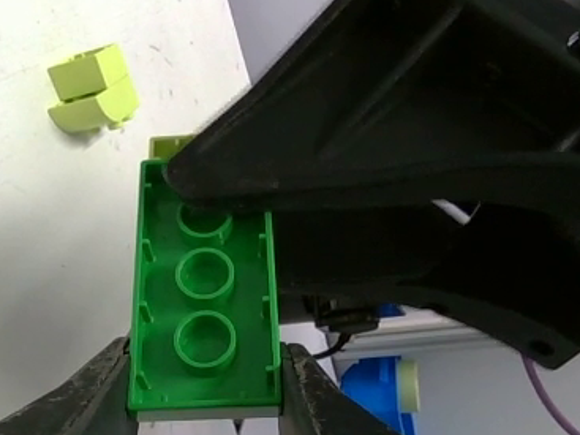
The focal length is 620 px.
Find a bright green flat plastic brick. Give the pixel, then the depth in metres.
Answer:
(199, 271), 0.145 metres

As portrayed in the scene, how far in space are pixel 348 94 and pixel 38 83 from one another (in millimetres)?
244

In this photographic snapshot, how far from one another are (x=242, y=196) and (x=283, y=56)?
38 millimetres

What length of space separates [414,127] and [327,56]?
0.029 metres

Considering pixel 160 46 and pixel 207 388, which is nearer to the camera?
pixel 207 388

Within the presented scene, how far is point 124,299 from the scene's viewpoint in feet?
1.260

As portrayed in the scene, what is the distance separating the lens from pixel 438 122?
14.7 centimetres

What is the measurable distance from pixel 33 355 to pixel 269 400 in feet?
0.682

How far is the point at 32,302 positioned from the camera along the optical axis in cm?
29.8

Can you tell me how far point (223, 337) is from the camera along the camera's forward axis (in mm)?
136

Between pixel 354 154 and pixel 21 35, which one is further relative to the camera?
pixel 21 35

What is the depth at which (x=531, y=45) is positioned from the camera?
14.4cm

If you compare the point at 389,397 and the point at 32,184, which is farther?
the point at 389,397

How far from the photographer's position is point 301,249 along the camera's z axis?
18.2 centimetres

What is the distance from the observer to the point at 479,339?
2.930 ft

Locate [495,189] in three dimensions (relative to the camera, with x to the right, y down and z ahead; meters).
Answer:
(0.044, -0.006, 0.141)

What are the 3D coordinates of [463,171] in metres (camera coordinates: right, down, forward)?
(0.036, -0.009, 0.137)

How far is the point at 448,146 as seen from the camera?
0.143m
